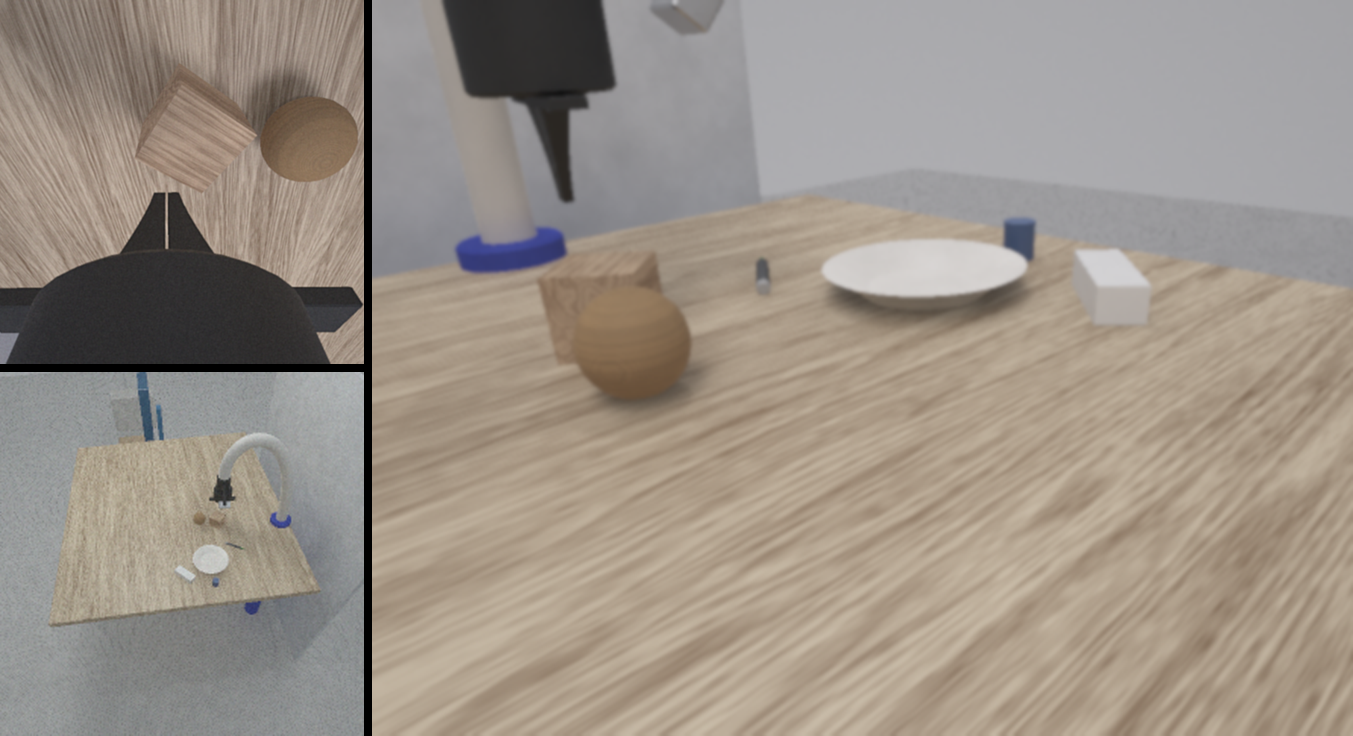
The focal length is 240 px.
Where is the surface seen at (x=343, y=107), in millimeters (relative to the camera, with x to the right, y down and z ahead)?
(95, -44, 149)

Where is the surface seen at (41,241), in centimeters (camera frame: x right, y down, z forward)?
(-16.7, 7.0, 26.8)

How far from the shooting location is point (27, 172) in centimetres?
20.9

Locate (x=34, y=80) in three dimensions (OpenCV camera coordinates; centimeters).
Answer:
(-10.6, -7.2, 16.1)

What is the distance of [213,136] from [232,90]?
0.056 meters

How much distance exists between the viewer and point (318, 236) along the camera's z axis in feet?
0.908

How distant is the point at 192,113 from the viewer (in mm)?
128

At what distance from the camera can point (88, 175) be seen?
0.214 meters

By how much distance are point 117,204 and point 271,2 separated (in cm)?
19.9

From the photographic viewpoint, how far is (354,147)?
0.149 meters

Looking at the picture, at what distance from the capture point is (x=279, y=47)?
15.8 centimetres

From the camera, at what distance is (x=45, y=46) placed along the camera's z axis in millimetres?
149

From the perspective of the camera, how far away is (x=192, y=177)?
155mm

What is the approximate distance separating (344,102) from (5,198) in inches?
12.17

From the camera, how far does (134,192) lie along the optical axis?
0.748ft
